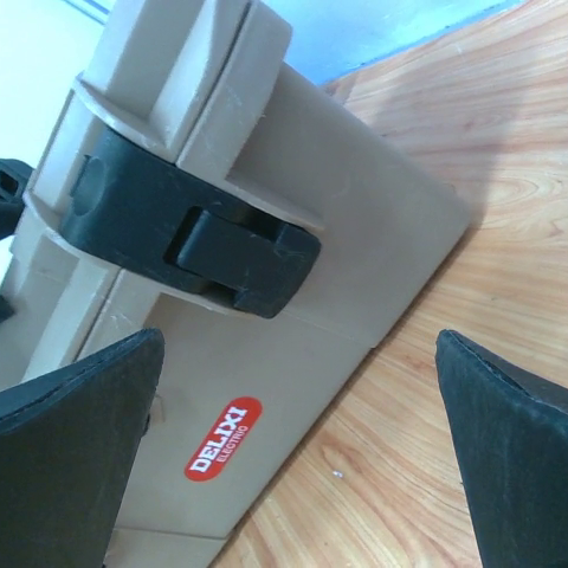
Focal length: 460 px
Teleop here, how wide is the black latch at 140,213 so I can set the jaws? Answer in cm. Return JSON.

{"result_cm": 4.8}

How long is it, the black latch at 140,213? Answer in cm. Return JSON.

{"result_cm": 10.6}

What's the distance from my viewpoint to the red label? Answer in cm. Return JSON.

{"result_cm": 29.5}

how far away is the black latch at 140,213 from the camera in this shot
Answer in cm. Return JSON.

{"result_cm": 18.5}

